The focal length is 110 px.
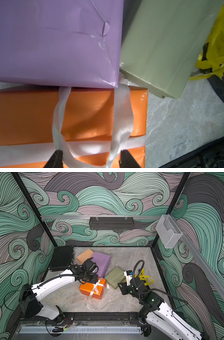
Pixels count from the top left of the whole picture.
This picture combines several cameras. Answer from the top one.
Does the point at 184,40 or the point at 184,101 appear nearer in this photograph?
the point at 184,40

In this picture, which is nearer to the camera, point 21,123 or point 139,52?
point 21,123

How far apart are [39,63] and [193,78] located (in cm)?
33.3

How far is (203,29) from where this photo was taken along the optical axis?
232 mm

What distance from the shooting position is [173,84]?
0.722 ft

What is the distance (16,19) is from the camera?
7.5 centimetres

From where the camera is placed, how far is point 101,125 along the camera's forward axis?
0.440ft

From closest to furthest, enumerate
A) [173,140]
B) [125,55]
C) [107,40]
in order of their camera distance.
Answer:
1. [107,40]
2. [125,55]
3. [173,140]

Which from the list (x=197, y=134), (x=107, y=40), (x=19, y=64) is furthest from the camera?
(x=197, y=134)

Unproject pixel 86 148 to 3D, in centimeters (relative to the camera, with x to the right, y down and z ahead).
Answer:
(-3.0, 7.1, 12.8)

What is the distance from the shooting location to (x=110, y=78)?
4.09 inches

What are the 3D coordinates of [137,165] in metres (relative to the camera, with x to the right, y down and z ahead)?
(0.016, 0.049, 0.076)

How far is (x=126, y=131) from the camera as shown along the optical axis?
125 millimetres

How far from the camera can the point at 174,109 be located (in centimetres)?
30.4

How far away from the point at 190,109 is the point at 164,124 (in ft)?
0.256

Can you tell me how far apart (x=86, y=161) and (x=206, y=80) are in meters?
0.341

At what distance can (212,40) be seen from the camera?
301mm

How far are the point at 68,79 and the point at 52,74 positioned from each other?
1.3 centimetres

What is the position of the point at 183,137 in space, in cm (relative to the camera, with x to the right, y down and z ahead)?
(17.2, 12.5, 31.9)

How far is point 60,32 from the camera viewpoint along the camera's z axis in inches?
3.41

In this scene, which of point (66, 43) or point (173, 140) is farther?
point (173, 140)
